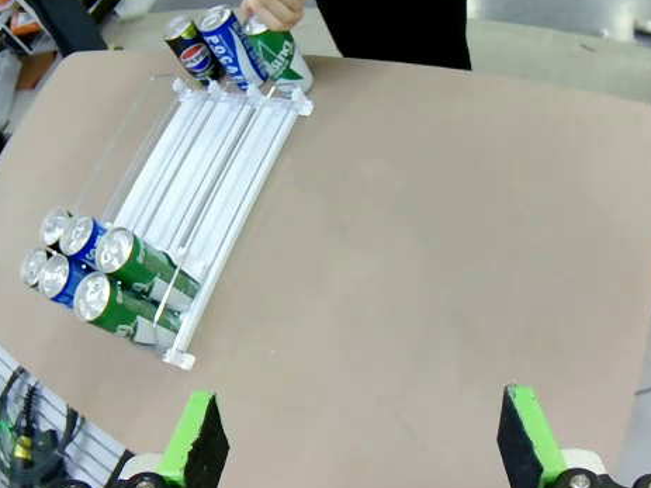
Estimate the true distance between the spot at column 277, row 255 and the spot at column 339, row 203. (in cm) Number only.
9.4

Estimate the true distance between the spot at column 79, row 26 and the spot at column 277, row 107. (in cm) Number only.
221.0

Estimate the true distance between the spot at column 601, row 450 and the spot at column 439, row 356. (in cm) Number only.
18.4

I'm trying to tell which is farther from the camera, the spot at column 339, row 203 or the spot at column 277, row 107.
spot at column 277, row 107

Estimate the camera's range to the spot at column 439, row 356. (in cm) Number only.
48.6

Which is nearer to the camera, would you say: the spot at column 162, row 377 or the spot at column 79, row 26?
spot at column 162, row 377

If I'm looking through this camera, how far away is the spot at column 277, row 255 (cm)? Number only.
59.6

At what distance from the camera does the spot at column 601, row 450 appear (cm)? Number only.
39.5

